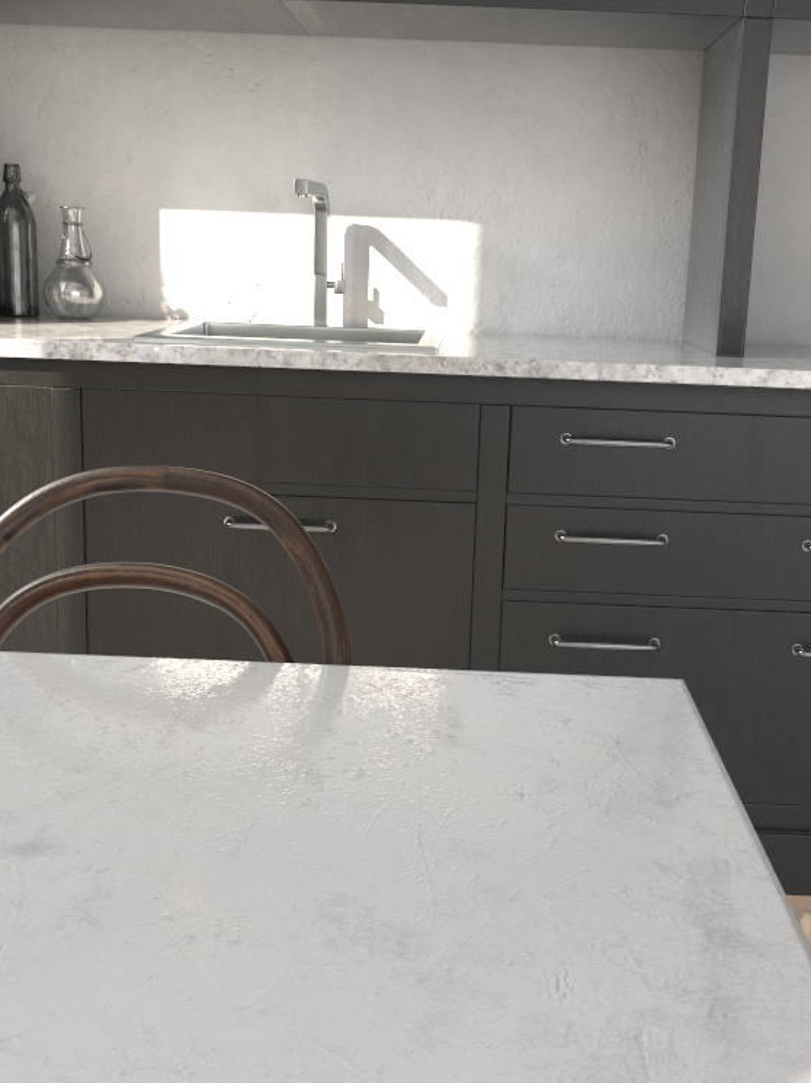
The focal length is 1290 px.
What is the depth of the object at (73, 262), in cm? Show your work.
Opposite edges: (74, 207), (73, 320)
Real size ~ 22.9 cm
Size in pixels = sqrt((74 - 73)**2 + (320 - 207)**2) = 113 px
Distance = focal length * real size / size in pixels = 1290 * 22.9 / 113 = 261.4 cm
